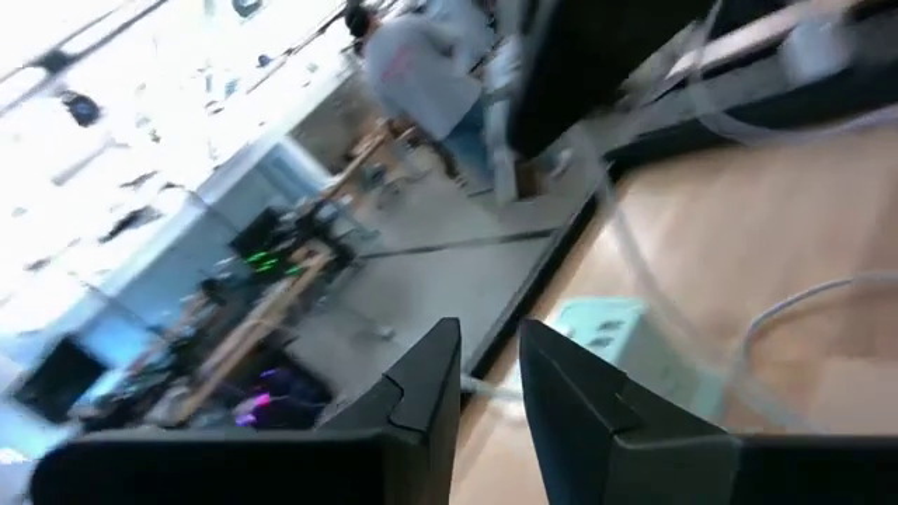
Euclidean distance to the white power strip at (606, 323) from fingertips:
179 mm
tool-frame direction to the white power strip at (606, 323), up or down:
down
